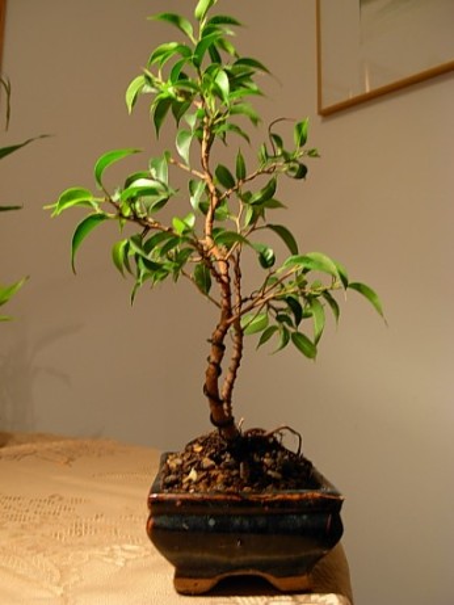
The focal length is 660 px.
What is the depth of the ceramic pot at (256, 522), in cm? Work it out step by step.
Edge pixels: (145, 525), (343, 525)
Actual size ≈ 15.7 cm
Size in pixels = 343 − 145 = 198 px
Depth = focal length × actual size ÷ size in pixels = 660 × 15.7 ÷ 198 = 52.3 cm
